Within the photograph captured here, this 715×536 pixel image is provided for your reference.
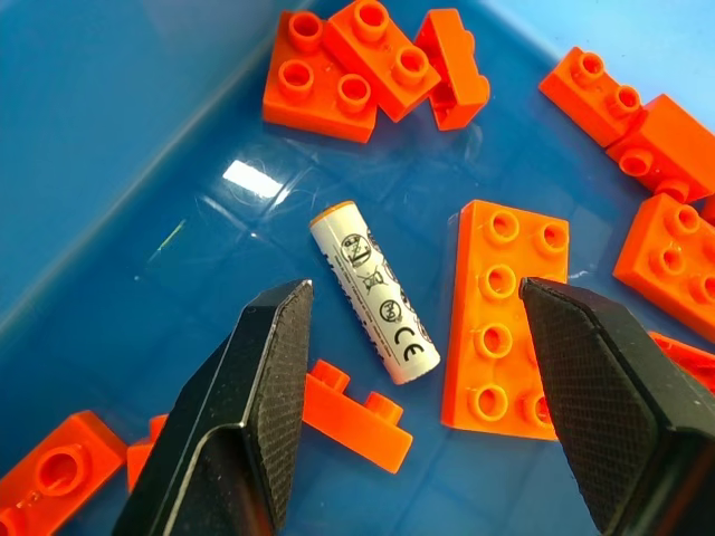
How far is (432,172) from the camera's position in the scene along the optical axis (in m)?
0.140

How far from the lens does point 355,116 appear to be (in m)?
0.128

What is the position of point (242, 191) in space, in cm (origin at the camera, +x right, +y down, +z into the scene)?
(-3.1, -2.1, 12.4)

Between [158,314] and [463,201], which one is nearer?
[158,314]

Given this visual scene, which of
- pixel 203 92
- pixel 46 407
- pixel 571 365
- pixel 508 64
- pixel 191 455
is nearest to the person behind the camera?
pixel 191 455

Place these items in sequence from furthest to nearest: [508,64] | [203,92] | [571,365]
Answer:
[508,64], [203,92], [571,365]

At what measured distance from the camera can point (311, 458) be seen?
11.1 centimetres

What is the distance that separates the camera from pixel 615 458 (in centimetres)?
6.5

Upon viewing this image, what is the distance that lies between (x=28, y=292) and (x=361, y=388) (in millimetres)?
86

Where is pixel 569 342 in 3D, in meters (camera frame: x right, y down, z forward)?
(0.039, 0.014, 0.080)

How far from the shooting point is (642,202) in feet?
0.506

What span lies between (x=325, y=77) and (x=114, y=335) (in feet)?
0.298

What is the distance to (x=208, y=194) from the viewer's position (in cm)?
12.1

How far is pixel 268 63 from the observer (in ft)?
0.442

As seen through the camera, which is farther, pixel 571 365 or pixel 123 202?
pixel 123 202

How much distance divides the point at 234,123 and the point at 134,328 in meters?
0.063

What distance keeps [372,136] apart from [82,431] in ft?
0.360

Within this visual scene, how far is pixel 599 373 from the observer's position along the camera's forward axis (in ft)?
0.228

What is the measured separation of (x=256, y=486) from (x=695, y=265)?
0.150 metres

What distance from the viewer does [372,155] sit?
0.136 m

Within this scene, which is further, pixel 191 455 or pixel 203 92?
pixel 203 92

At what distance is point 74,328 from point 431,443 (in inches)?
3.79

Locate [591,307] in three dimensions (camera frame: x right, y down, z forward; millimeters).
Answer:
(42, 7, 77)
